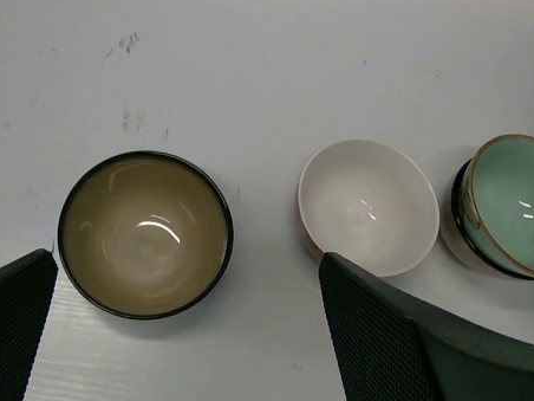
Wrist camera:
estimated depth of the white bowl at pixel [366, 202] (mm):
411
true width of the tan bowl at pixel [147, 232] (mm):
122
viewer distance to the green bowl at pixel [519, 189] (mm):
402
